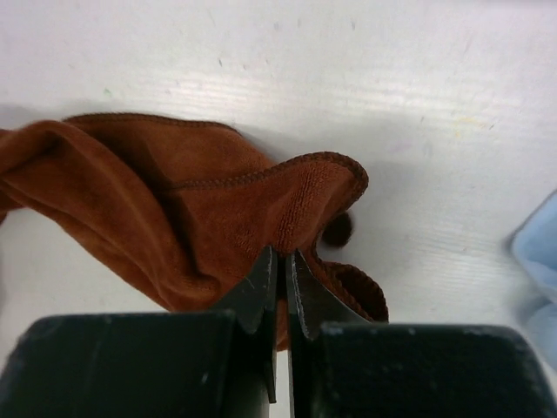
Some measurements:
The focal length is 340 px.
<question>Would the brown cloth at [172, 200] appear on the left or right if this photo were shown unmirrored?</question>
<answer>left</answer>
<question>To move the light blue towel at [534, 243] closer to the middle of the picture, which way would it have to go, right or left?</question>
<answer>left</answer>
